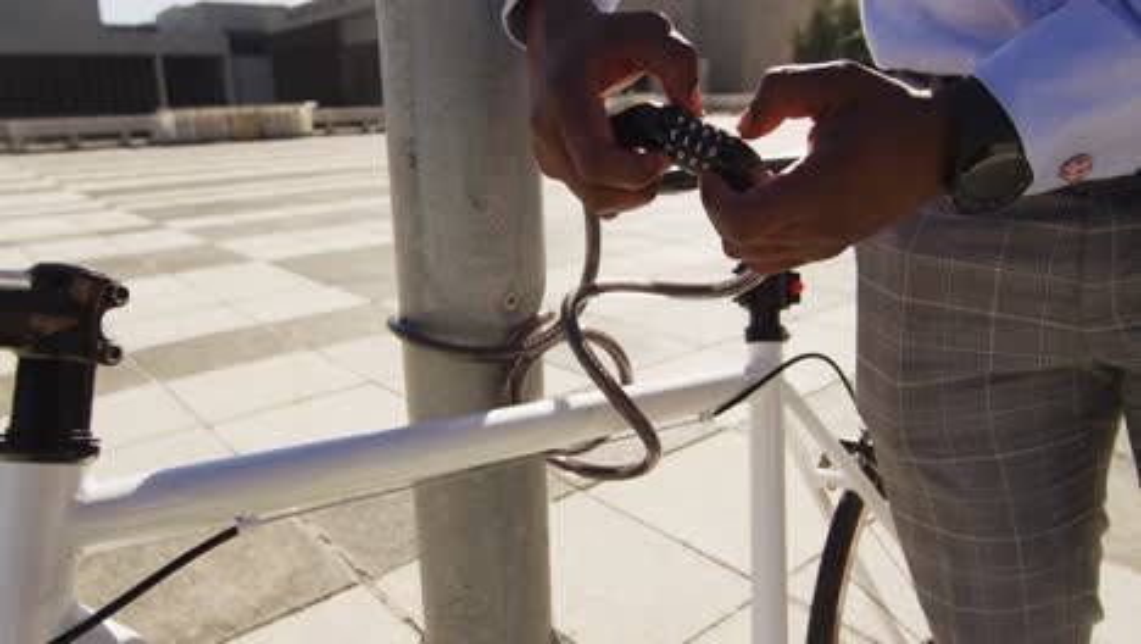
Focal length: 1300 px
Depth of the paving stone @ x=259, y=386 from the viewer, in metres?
roughly 2.802 metres
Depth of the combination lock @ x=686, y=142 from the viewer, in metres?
roughly 0.748 metres
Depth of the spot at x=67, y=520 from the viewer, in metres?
roughly 0.780 metres
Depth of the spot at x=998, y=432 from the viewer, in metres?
roughly 0.920 metres
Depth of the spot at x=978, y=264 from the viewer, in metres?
roughly 0.892 metres
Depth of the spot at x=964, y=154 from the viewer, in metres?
roughly 0.699 metres
